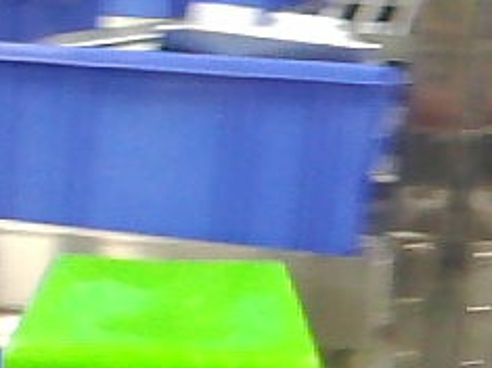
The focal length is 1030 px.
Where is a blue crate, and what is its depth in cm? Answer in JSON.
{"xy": [183, 145], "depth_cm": 85.8}
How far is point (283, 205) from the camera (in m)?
0.850
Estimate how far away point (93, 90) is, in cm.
86.9
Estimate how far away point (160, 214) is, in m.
0.879
